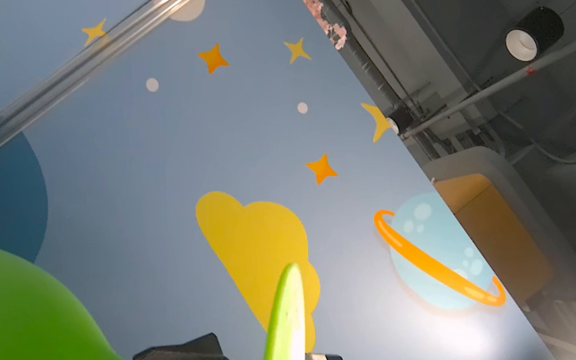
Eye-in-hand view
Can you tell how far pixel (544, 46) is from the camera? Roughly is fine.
1846 millimeters.

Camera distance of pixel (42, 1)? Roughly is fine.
591 millimeters.

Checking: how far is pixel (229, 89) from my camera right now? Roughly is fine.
825 millimeters.

